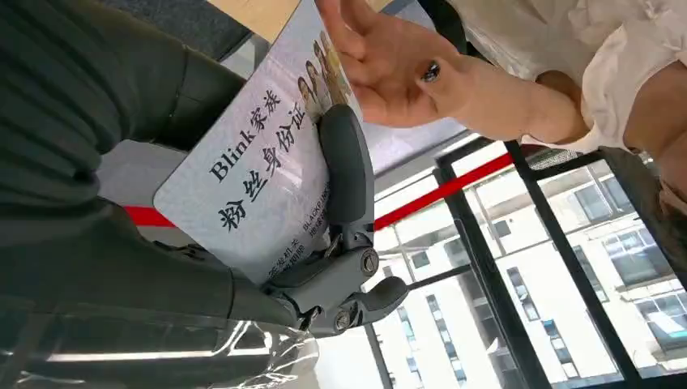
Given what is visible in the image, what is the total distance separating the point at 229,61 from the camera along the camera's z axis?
153.3cm

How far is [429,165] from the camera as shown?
146.27 inches

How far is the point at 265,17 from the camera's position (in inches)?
20.13

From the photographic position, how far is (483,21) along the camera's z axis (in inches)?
30.17

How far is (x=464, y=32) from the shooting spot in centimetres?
83.0

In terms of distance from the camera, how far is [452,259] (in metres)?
3.618
